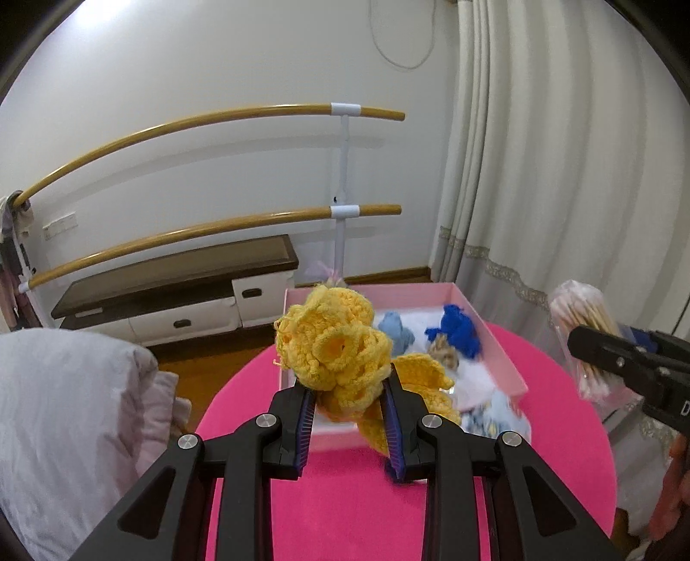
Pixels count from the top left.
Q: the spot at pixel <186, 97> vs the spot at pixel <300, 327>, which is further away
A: The spot at pixel <186, 97>
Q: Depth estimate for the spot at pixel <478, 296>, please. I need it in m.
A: 1.402 metres
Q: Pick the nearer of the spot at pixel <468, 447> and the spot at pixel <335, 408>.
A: The spot at pixel <468, 447>
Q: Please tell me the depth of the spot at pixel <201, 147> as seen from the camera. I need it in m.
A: 1.014 metres
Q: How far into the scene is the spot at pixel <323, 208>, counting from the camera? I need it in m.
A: 1.150 metres
